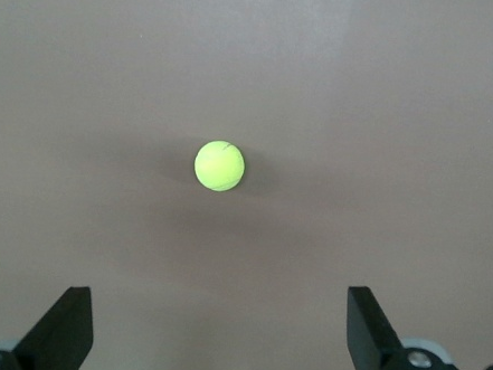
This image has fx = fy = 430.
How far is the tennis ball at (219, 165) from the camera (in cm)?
56.2
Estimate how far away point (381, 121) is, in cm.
59.3
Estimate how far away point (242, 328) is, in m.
0.642
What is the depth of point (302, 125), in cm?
59.6
